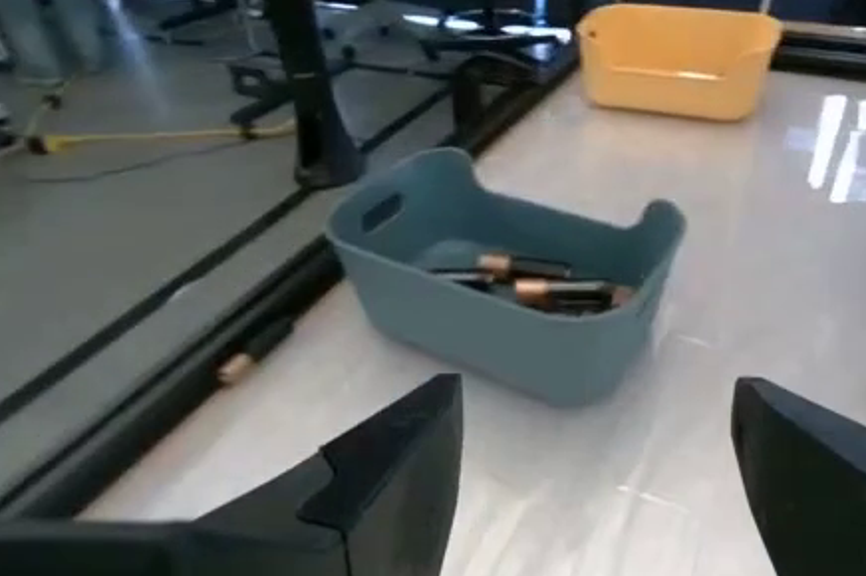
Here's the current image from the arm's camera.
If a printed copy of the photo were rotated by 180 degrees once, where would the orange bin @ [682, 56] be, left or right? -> Left
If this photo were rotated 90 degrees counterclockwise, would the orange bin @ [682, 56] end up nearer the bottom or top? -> Top
